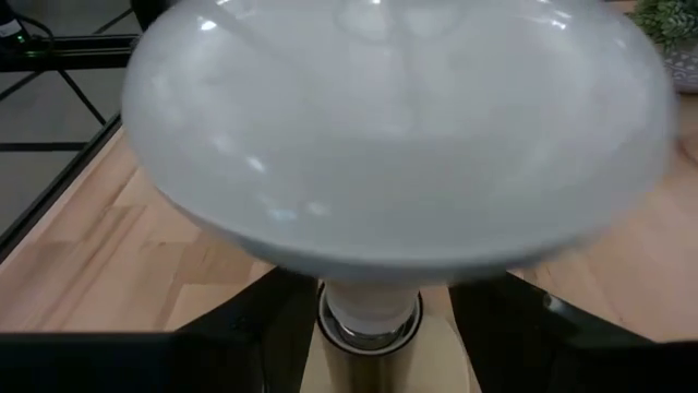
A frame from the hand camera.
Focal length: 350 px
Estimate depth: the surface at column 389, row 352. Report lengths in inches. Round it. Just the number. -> 5
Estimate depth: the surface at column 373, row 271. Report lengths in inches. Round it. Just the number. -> 2
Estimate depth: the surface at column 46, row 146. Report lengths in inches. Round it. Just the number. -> 63
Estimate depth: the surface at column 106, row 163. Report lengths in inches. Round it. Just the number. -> 13
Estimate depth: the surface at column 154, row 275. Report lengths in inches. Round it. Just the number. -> 9
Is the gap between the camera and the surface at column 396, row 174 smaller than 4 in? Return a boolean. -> true
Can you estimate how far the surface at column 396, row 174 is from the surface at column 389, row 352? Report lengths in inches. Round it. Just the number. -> 3
